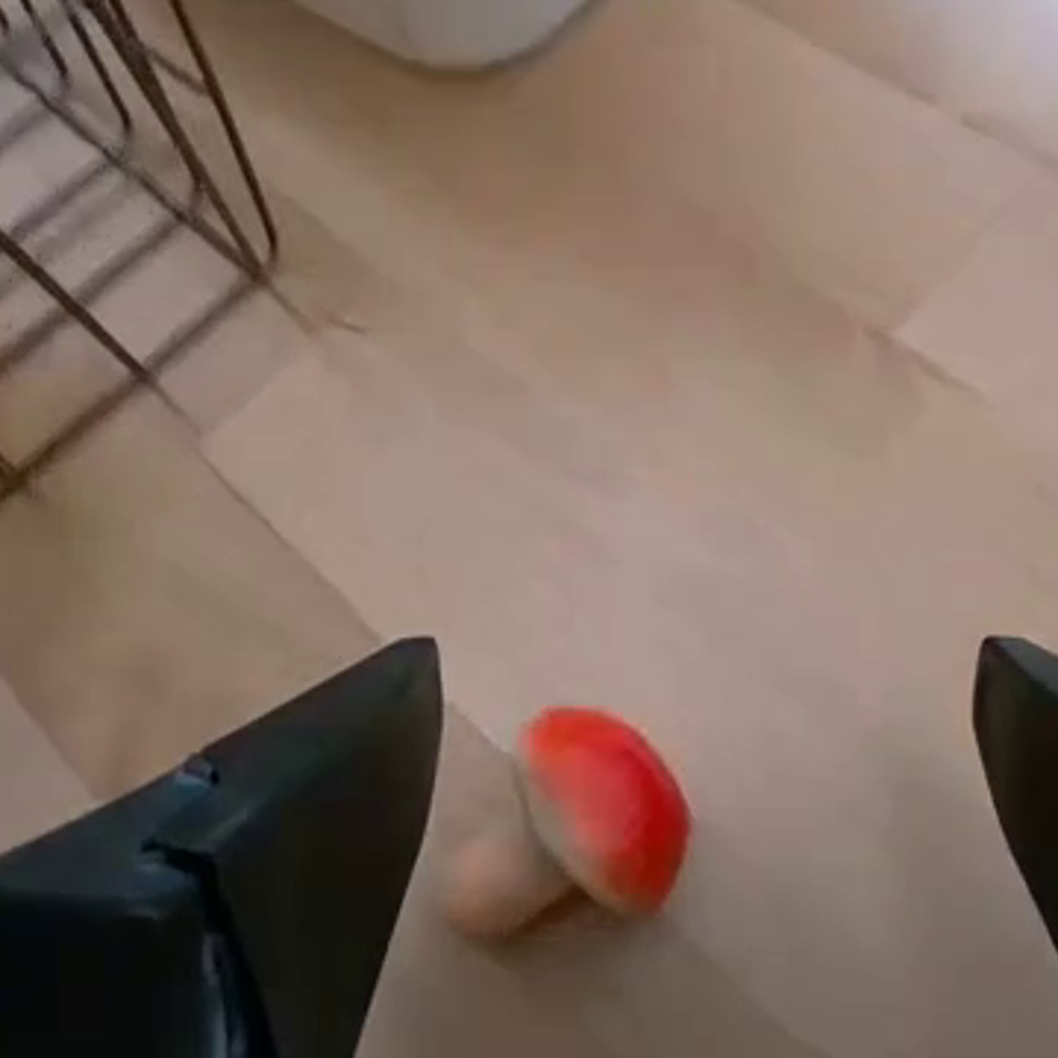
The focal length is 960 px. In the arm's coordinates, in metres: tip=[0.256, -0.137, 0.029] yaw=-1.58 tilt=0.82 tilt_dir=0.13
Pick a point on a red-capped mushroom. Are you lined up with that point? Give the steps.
Red-capped mushroom: at (571, 818)
Spot straight below the gripper: (730, 761)
Offset right in the image ≈ -0.019 m
Offset up in the image ≈ -0.011 m
Image right, in the arm's axes = (cos(yaw), sin(yaw)) = (cos(-1.58), sin(-1.58)) = (-0.009, -1.000)
Image up, in the arm's axes = (-sin(yaw), cos(yaw)) = (1.000, -0.009)
Move = offset right × image right + offset up × image up = -0.019 × (-0.009, -1.000) + (-0.011) × (1.000, -0.009) = (-0.011, 0.019) m
New position = tip + move = (0.256, -0.137) + (-0.011, 0.019) = (0.245, -0.118) m
Length of the move = √((-0.011)² + 0.019²) = 0.022 m
Lined up (within 0.02 m)? 0.022 ≥ 0.02, so no
